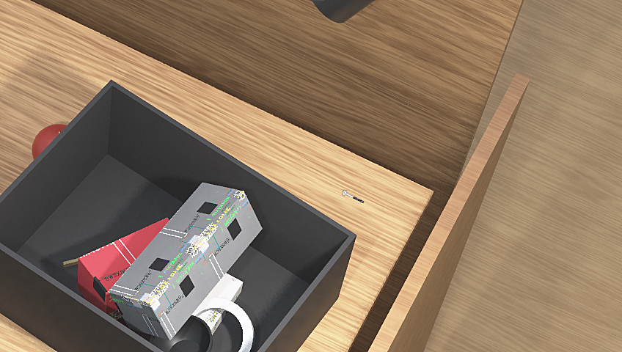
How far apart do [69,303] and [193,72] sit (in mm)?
730

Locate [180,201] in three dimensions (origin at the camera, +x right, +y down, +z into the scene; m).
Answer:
(-0.185, 0.036, 2.581)

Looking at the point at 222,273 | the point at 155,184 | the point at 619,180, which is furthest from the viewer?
the point at 619,180

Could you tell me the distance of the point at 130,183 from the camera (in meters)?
2.59

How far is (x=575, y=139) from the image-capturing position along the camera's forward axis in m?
3.76

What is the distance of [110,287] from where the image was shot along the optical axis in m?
2.38

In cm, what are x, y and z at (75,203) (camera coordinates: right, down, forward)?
(-33.0, 3.8, 255.6)

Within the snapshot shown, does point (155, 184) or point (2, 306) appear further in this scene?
point (155, 184)

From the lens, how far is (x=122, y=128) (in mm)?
2535

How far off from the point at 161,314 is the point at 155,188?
1.103 ft

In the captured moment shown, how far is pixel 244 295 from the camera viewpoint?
2.51 meters

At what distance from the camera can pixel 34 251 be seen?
250.5 centimetres

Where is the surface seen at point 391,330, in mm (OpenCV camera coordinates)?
(95, 182, 2155)

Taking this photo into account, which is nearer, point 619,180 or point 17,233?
point 17,233

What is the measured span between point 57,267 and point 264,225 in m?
0.29

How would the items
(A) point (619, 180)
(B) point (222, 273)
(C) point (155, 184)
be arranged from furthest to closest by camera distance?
(A) point (619, 180) → (C) point (155, 184) → (B) point (222, 273)

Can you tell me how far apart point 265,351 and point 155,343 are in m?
0.18

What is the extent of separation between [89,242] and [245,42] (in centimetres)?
46.8

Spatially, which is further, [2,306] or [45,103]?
[45,103]

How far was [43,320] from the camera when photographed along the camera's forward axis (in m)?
2.39

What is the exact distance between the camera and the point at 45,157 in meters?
2.40

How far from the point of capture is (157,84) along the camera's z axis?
2690mm

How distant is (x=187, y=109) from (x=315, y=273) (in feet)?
1.12
